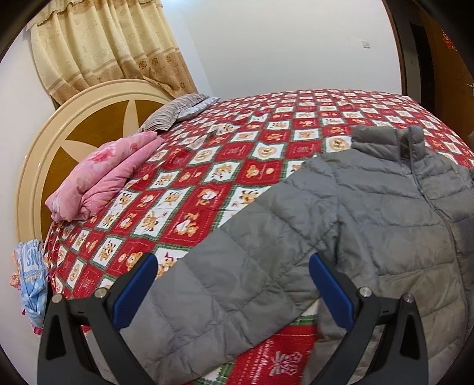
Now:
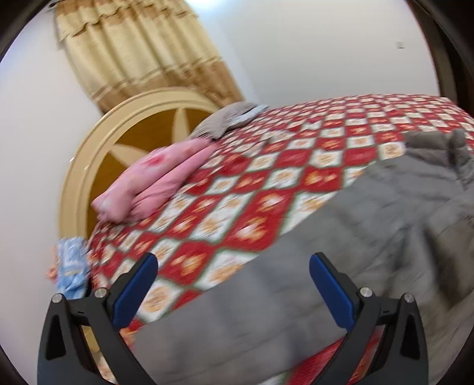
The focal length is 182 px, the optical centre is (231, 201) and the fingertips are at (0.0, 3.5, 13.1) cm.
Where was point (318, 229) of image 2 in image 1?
[249, 224]
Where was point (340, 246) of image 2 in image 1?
[270, 240]
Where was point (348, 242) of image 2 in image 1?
[278, 236]
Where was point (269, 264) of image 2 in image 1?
[200, 258]
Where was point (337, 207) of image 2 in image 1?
[269, 201]
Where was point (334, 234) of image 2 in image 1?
[265, 229]
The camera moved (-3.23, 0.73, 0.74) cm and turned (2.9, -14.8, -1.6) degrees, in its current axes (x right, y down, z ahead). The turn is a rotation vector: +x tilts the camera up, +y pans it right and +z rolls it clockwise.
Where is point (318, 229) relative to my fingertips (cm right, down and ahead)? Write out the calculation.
Match in image 1: (249, 224)
Lens distortion: too large to triangulate
Depth by eye ~ 22.8 cm
Right of the camera ~ 11.9 cm
Down from the camera ~ 3.9 cm
Offset = (right, down, depth) - fingertips = (11.9, 3.9, 22.8) - (0.0, 3.5, 13.1) = (11.9, 0.4, 9.7) cm
Between the fingers? no
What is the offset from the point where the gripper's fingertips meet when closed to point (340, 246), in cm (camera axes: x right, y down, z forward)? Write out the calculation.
Match in image 1: (270, 240)
Lens distortion: too large to triangulate
Depth by eye ~ 18.8 cm
Right of the camera ~ 13.2 cm
Down from the camera ~ 5.4 cm
Offset = (right, down, depth) - fingertips = (13.2, 5.4, 18.8) - (0.0, 3.5, 13.1) = (13.2, 1.9, 5.7) cm
Between the fingers? no
